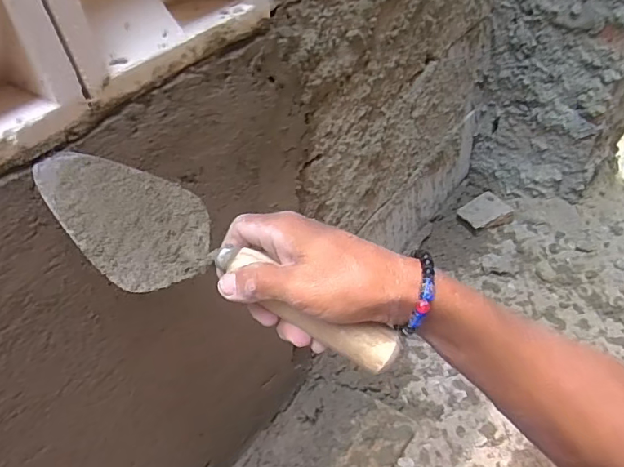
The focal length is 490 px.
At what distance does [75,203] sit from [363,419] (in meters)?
0.571

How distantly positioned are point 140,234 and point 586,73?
83.3cm

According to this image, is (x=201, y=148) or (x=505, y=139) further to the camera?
(x=505, y=139)

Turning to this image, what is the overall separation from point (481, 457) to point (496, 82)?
27.18 inches

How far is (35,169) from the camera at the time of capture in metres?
0.347

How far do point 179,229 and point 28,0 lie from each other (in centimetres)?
17.4

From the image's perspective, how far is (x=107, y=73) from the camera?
364 mm

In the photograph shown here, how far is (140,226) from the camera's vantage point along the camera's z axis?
357mm

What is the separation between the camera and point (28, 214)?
35.6 centimetres

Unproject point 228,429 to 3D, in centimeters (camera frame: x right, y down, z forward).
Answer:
(-12.2, 28.5, 70.8)

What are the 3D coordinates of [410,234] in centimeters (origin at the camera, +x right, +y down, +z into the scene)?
(20.7, 0.3, 102.4)

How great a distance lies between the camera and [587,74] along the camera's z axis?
85.1cm

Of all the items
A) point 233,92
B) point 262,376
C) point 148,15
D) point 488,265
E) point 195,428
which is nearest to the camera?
point 148,15

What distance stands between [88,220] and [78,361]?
0.555 ft

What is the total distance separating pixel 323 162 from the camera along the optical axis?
652mm

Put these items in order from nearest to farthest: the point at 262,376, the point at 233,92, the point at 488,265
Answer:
1. the point at 233,92
2. the point at 262,376
3. the point at 488,265

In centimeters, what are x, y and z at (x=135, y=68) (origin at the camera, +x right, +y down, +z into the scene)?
(-13.8, -12.8, 38.0)

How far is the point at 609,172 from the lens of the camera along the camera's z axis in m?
1.110

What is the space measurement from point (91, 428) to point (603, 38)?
918 mm

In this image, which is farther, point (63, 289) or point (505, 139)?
point (505, 139)

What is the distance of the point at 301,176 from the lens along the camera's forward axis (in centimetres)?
62.9

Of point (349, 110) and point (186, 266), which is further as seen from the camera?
point (349, 110)

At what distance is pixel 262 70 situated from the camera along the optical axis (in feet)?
1.599
